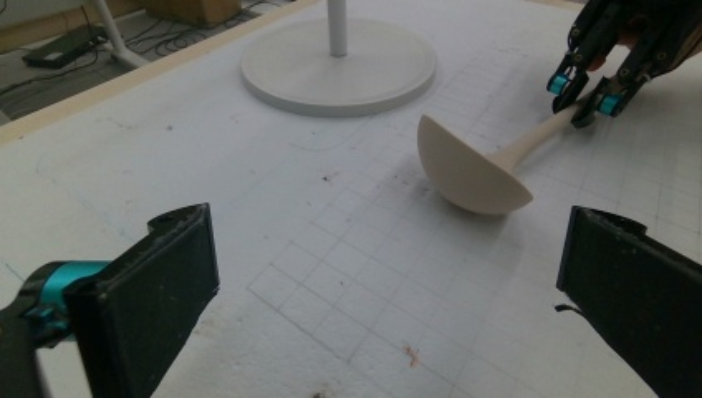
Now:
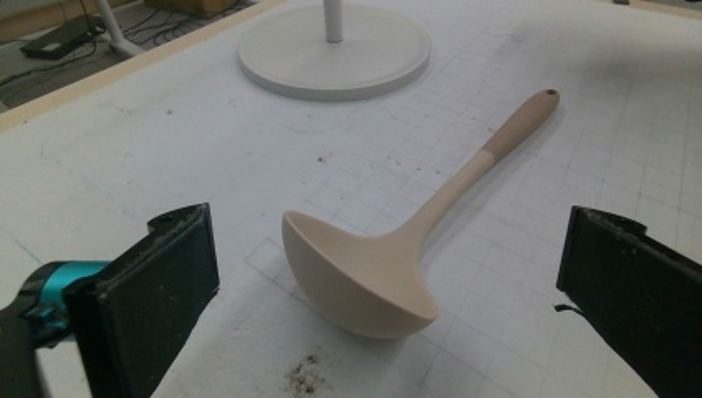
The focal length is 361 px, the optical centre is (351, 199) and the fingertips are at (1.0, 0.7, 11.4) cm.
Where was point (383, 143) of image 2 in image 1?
[389, 162]
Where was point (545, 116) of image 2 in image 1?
[556, 135]
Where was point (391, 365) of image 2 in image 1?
out of view
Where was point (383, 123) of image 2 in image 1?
[389, 141]
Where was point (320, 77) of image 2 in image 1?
[324, 92]
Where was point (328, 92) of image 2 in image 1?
[333, 107]
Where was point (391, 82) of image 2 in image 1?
[397, 97]
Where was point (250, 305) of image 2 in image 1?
[253, 337]
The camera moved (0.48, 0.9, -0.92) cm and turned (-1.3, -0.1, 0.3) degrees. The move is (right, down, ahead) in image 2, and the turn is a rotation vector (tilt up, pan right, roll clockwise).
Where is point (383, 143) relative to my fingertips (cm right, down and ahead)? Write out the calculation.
Match in image 1: (389, 162)
Lens distortion: small
Corrected for the turn = (389, 162) rotated by (1.3, 0.1, -0.3) degrees = (390, 153)
Parallax in y = 153 - 143 = 10 px
Pixels from centre = 153 - 199 = -46 px
Depth = (focal length * move down - pixels from centre * move ahead) / parallax = (361 * 0.9 - (-46) * (-0.92)) / 10 = (324.9 - 42.32) / 10 = 282.58 / 10 = 28.3 cm
Right of the camera = (x - centre x) * depth / focal length = (383 - 351) * 28.3 / 361 = 2.5 cm
Down from the camera = (y - centre y) * depth / focal length = (143 - 199) * 28.3 / 361 = -4.4 cm
From the fingertips = (right, down, depth) - fingertips = (2.5, -4.4, 28.3) - (1.0, 0.7, 11.4) = (1.5, -5.1, 16.9) cm
Between the fingers? no
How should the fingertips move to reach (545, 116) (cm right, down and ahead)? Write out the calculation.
Match in image 1: (556, 135)
Lens distortion: small
Corrected for the turn = (556, 135) rotated by (1.3, 0.1, -0.3) degrees = (557, 125)
Parallax in x = 557 - 545 = 12 px
Pixels from centre = 557 - 351 = 206 px
Depth = (focal length * move right - pixels from centre * move ahead) / parallax = (361 * 0.48 - 206 * (-0.92)) / 12 = (173.28 - (-189.52)) / 12 = 362.8 / 12 = 30.2 cm
Right of the camera: about 16.4 cm
Down from the camera: about -6.9 cm
From the fingertips = (right, down, depth) - fingertips = (16.4, -6.9, 30.2) - (1.0, 0.7, 11.4) = (15.4, -7.6, 18.8) cm
Between the fingers? no
